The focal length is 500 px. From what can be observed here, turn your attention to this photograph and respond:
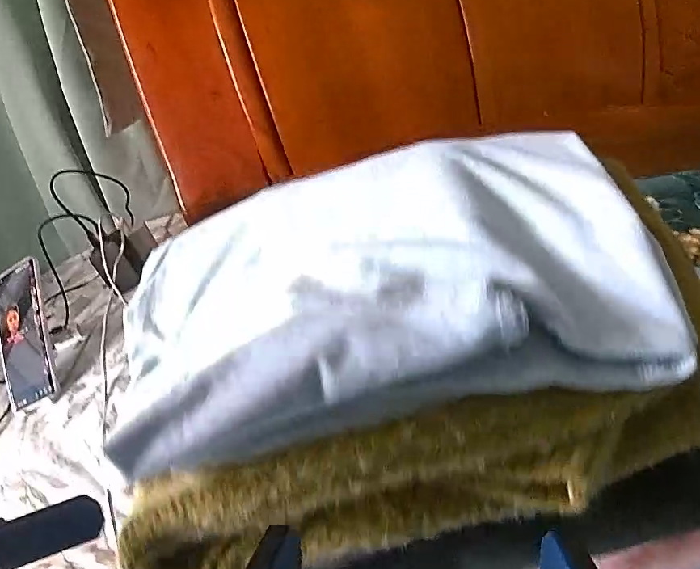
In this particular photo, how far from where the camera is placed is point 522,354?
0.453 feet

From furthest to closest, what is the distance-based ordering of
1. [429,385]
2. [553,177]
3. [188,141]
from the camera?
[188,141] > [553,177] > [429,385]

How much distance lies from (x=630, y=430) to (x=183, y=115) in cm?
64.1

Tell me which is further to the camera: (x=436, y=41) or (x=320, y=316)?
(x=436, y=41)

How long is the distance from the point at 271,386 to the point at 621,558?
21.1 centimetres

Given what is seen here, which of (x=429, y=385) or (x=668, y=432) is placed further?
(x=668, y=432)

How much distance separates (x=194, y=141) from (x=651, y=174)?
67.5 cm

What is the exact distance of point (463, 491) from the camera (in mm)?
154

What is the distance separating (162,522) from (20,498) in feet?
1.29

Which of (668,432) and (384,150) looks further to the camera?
(384,150)

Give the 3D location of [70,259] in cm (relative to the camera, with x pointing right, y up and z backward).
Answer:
(-53.6, 7.8, -85.4)

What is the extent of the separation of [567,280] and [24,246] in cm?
99.0

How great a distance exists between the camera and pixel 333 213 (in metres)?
0.23

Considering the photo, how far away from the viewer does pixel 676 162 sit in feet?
2.18

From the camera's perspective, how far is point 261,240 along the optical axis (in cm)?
24.0

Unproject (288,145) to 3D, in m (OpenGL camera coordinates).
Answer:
(-0.084, 0.187, -0.644)

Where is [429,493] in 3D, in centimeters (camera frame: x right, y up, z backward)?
(2.6, -7.0, -15.4)

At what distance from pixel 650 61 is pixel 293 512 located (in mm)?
763

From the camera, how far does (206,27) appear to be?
0.57m

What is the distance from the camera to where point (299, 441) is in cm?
14.7

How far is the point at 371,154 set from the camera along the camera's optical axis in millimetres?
657

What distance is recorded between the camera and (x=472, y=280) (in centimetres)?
14.8

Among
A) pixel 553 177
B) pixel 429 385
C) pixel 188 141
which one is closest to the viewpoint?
pixel 429 385
